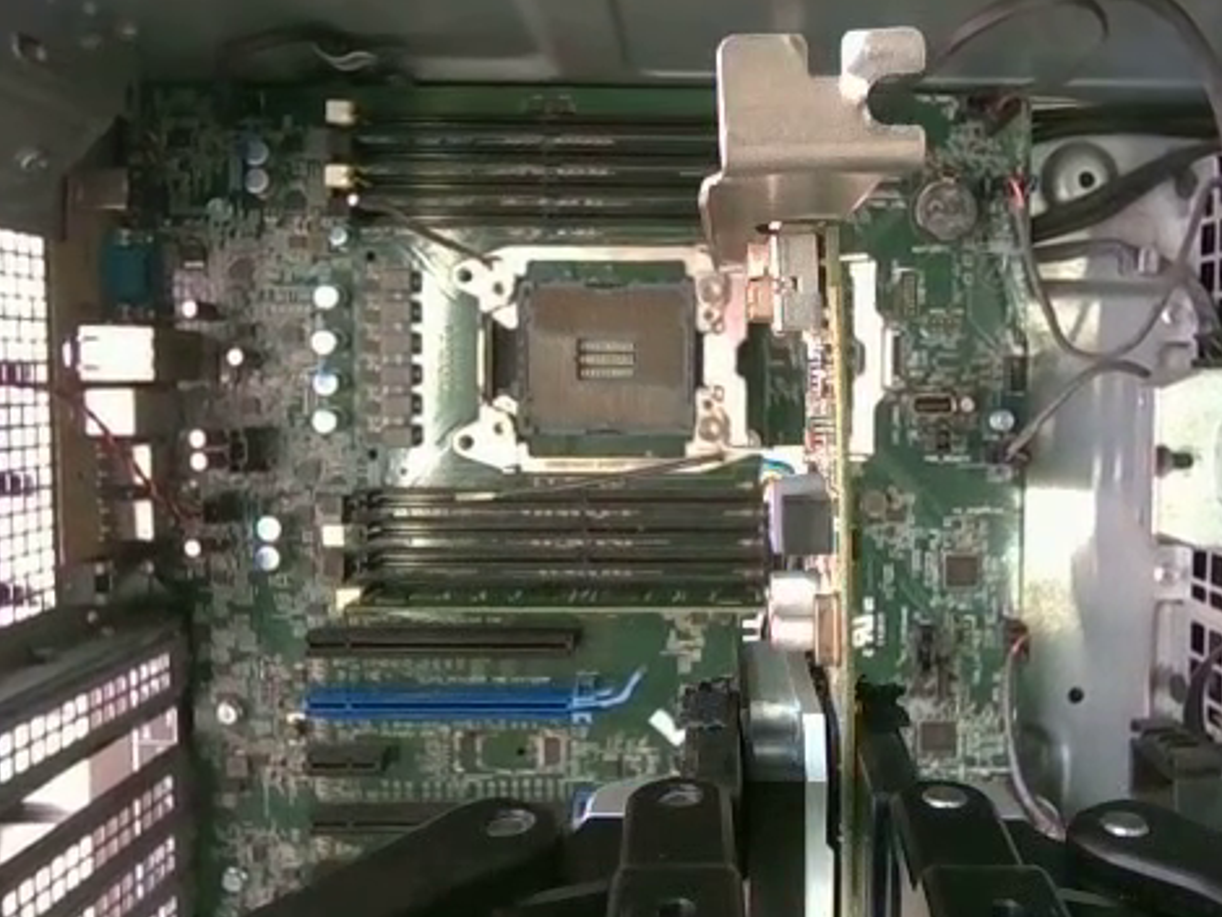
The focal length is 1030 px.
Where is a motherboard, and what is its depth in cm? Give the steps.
Pixel: (491, 446)
Edges: (162, 505), (1020, 505)
Apparent size = 1020 − 162 = 858 px
Actual size ≈ 28.3 cm
Distance from the camera = focal length × actual size ÷ apparent size = 1030 × 28.3 ÷ 858 = 34.0 cm
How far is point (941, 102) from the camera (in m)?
0.345
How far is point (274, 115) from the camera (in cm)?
33.9
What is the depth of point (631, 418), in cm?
34.4
